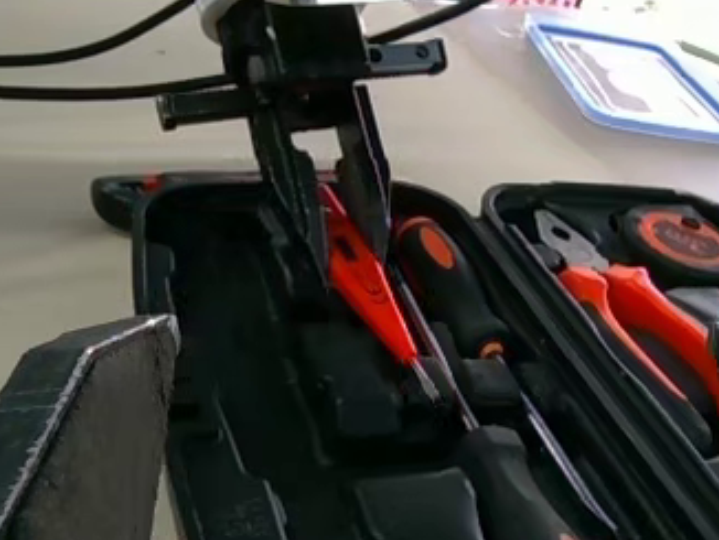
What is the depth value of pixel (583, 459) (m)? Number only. 0.273
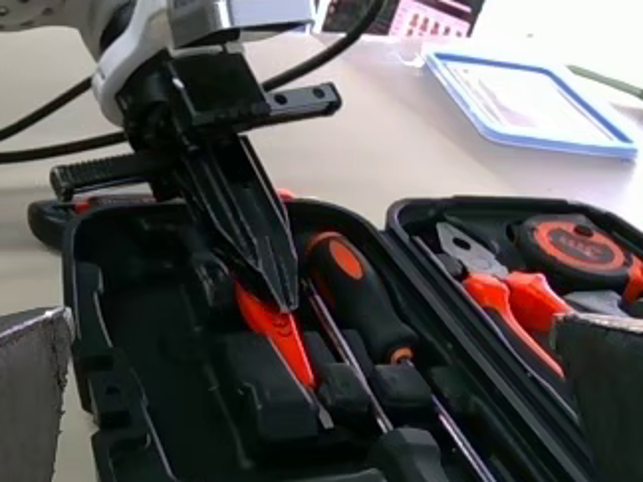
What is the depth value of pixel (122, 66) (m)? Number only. 0.295
